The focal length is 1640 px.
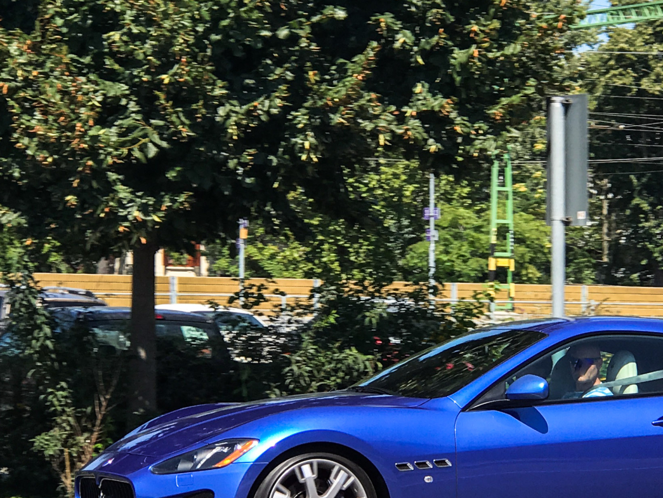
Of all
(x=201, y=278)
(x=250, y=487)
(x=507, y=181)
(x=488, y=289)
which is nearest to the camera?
(x=250, y=487)

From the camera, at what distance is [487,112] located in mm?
15145

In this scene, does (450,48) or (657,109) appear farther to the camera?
(657,109)

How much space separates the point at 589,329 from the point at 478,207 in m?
62.9

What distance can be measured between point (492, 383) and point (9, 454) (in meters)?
6.56

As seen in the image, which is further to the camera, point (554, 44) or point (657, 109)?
point (657, 109)

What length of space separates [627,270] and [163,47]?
63.7m

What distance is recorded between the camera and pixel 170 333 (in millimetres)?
16460

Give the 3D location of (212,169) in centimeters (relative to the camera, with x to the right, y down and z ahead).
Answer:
(-100, -66, 1393)

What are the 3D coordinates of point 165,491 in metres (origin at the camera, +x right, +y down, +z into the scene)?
(-0.95, 1.38, 9.40)

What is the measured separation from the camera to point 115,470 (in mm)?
9680

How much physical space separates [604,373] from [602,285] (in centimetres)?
5597

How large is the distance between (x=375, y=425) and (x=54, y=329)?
6286 mm

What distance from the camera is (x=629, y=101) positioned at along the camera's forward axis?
2792 inches

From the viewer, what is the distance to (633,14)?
66.0m

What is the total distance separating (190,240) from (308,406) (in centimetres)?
519

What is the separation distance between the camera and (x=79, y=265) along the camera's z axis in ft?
50.3

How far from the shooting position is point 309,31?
46.7 feet

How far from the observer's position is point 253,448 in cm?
941

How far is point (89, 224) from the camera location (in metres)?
14.0

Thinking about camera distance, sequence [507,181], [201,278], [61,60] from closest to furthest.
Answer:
[61,60] < [201,278] < [507,181]

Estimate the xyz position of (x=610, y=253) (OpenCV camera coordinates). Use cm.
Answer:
(1306, 22, 7640)
